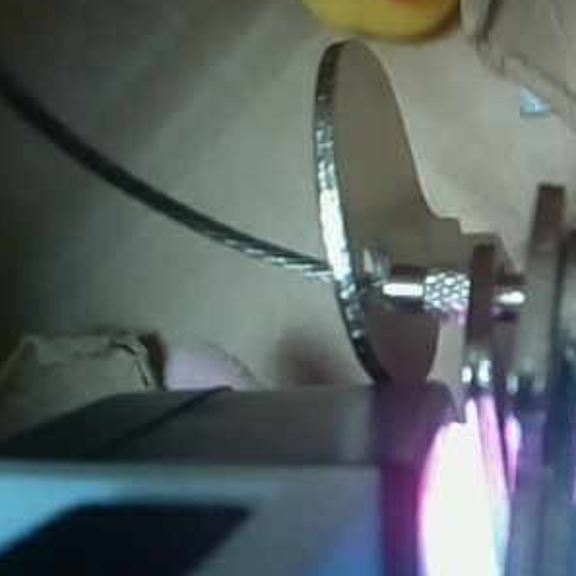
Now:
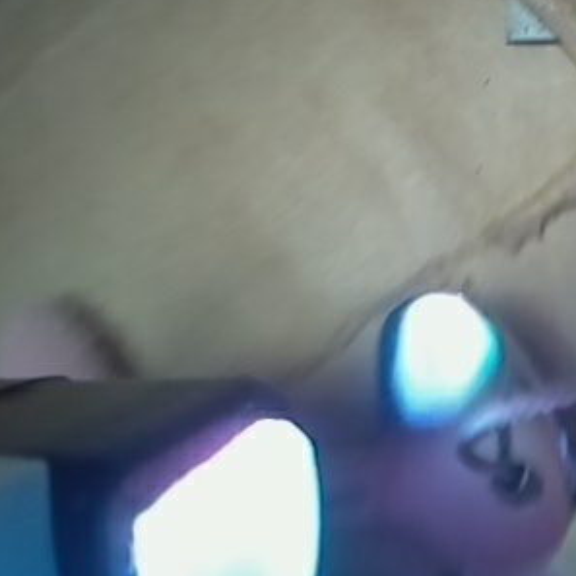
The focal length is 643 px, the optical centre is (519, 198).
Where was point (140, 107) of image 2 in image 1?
[276, 188]
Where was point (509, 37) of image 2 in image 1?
[521, 112]
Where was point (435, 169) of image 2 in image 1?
[482, 209]
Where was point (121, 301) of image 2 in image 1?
[281, 321]
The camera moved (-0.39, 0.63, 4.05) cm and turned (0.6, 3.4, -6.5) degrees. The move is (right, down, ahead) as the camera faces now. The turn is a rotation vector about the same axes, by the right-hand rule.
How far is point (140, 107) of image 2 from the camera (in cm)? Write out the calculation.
Same point in image 1: (276, 188)
Lens distortion: too large to triangulate
Depth ≈ 9.0 cm
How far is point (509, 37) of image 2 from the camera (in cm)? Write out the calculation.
Same point in image 1: (521, 112)
Lens distortion: small
With the camera's turn undone = (521, 112) rotated by (-0.6, -3.4, 6.5) degrees = (492, 117)
Disparity in y = 117 − 37 = 80 px
Pixels from centre = 117 − 198 = -81 px
Depth = (focal length × move down − pixels from centre × move ahead) / disparity = (643 × 0.63 − (-81) × 4.05) / 80 = (405.09 − (-328.05)) / 80 = 733.14 / 80 = 9.2 cm
